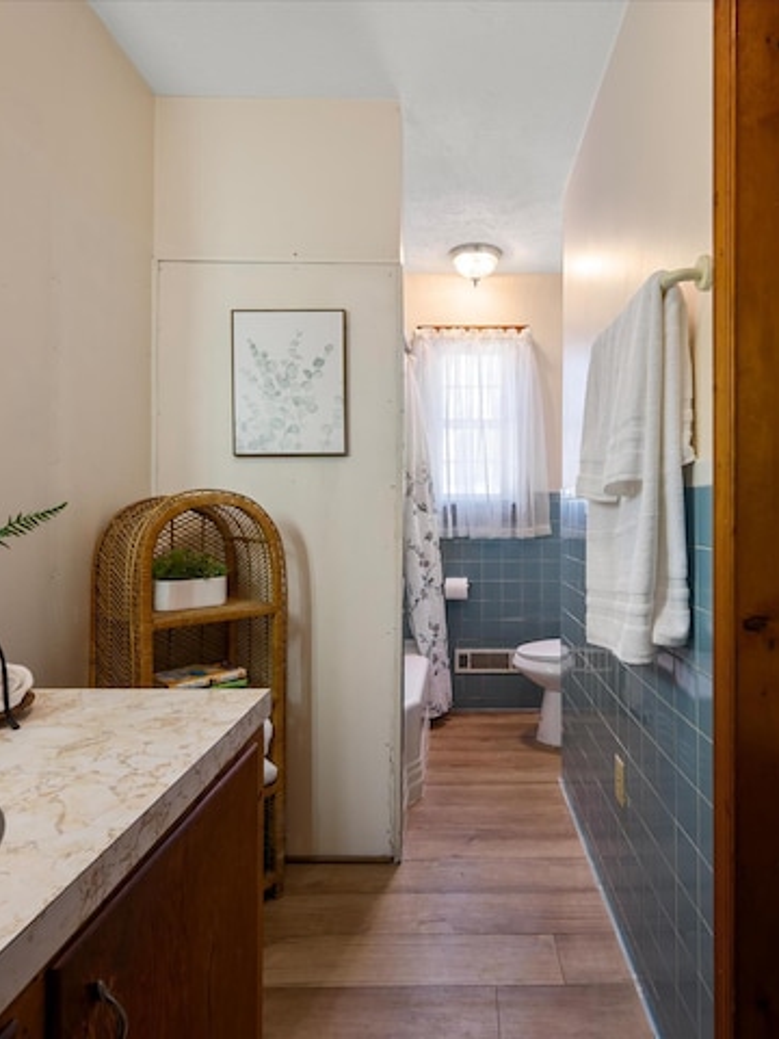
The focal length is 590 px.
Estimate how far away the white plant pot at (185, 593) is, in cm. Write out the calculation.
Edge pixels: (153, 596), (228, 591)
Actual size ≈ 20.4 cm
Size in pixels = √((228 - 153)² + (596 - 591)²) = 75 px
Depth = focal length · actual size / size in pixels = 590 · 20.4 / 75 = 160.5 cm
